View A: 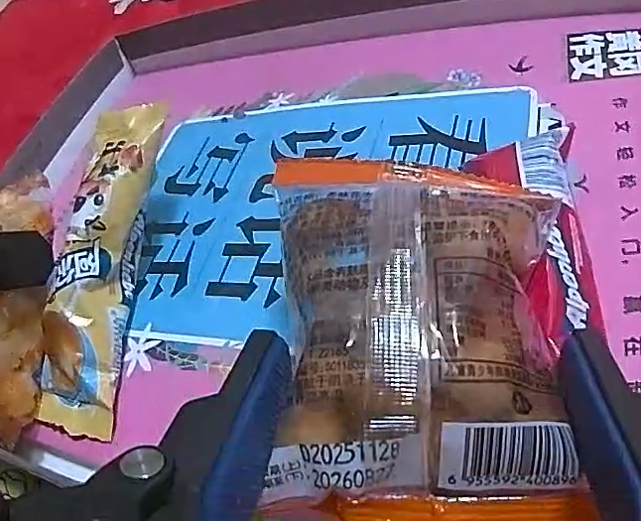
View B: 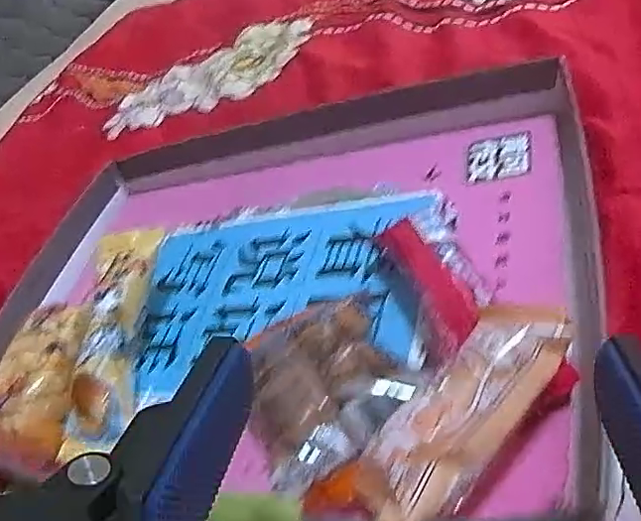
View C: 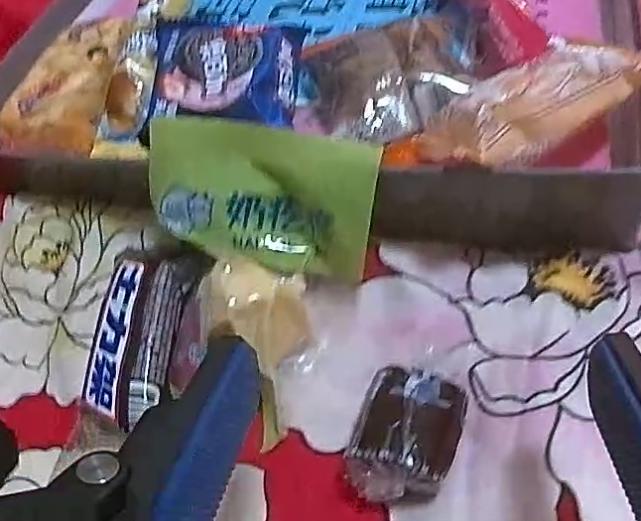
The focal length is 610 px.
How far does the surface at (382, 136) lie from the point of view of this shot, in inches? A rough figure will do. 8 inches
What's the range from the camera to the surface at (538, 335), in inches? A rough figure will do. 7 inches
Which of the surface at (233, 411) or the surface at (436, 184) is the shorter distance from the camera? The surface at (233, 411)
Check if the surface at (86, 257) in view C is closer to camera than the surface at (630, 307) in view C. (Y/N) N
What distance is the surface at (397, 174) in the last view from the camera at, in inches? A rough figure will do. 7 inches
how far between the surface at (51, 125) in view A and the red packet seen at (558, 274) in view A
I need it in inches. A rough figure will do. 10 inches
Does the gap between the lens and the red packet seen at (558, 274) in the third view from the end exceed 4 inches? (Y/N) Y
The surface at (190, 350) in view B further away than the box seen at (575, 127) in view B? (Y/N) Y
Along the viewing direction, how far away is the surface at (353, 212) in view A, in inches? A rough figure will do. 5 inches
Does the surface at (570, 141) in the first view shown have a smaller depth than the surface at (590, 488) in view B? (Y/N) N
